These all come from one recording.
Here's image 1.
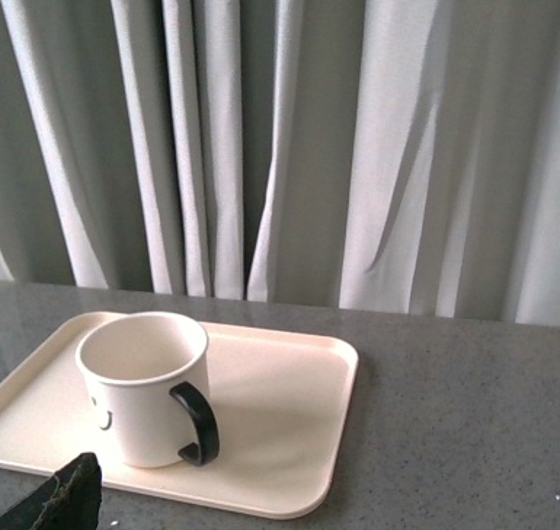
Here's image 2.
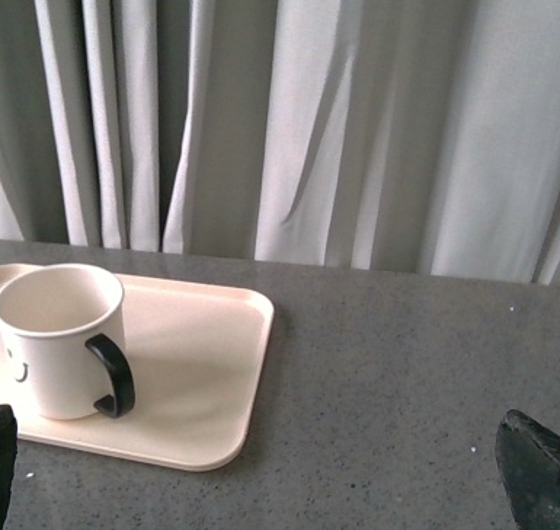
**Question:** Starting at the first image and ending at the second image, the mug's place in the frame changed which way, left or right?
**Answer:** Left

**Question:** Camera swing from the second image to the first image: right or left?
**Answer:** Left

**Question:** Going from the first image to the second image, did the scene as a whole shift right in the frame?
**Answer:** No

